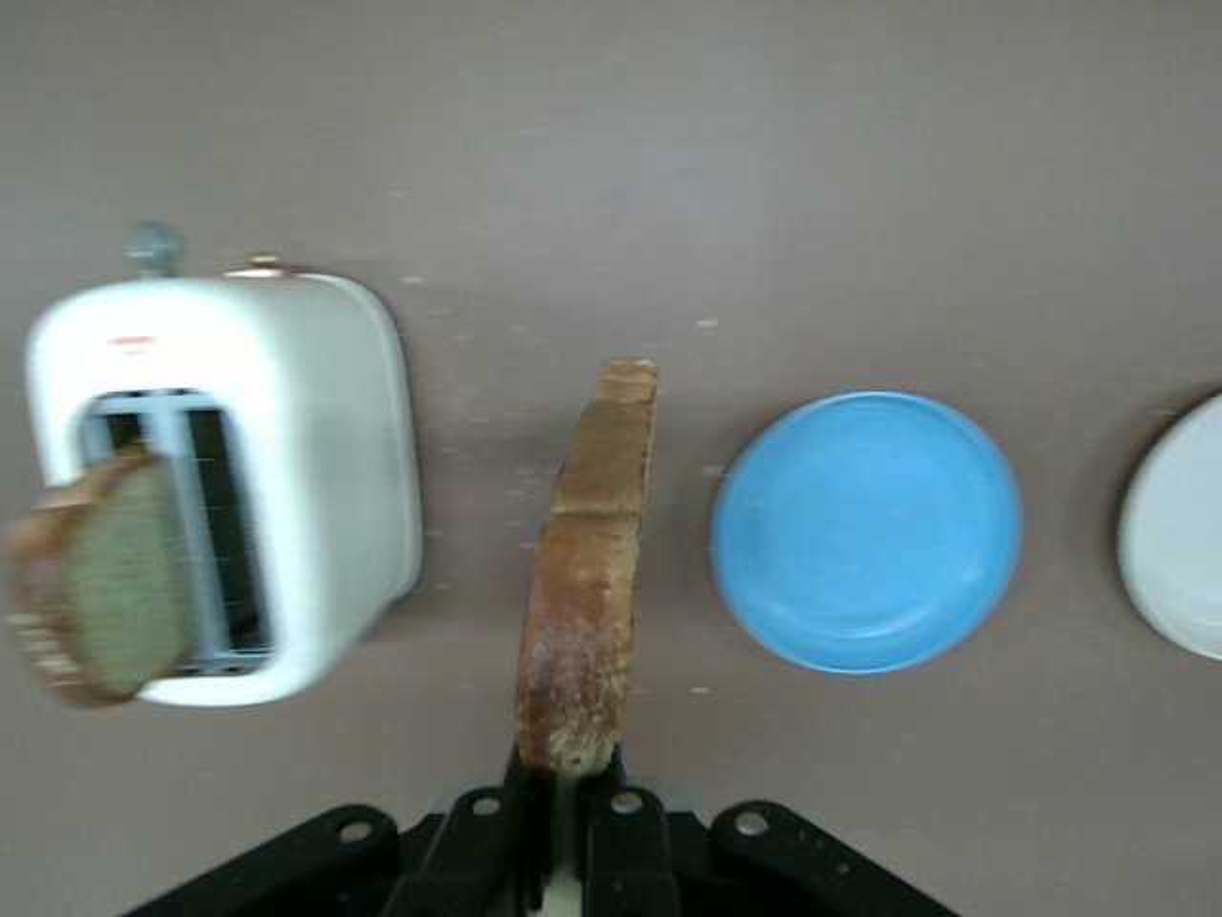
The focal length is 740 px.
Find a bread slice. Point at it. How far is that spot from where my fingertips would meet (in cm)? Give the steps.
Where the fingertips would meet: at (570, 746), depth ≈ 16.4 cm
Bread slice: at (100, 564), depth ≈ 32.2 cm
Forward = object depth - fingertip depth = 32.2 - 16.4 = 15.8 cm
Right of the fingertips ≈ -21.6 cm
Down from the fingertips ≈ -1.9 cm
Straight-line distance = sqrt(forward^2 + right^2 + down^2) = sqrt(15.8^2 + (-21.6)^2 + (-1.9)^2) = 26.8 cm
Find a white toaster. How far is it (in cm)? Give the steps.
Pixel: (264, 381)
Edge pixels: (205, 278), (254, 701)
Size in the image = sqrt((254 - 205)^2 + (701 - 278)^2) = 426 px
Real size ≈ 21.5 cm
Depth = focal length * real size / size in the image = 740 * 21.5 / 426 = 37.3 cm
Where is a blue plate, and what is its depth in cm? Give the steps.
Pixel: (867, 520)
Edge pixels: (713, 532), (1020, 532)
Size in the image = 1020 - 713 = 307 px
Real size ≈ 20.2 cm
Depth = focal length * real size / size in the image = 740 * 20.2 / 307 = 48.7 cm
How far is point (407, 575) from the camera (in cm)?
51.1
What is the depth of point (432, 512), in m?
0.528
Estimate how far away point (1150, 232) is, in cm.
46.4
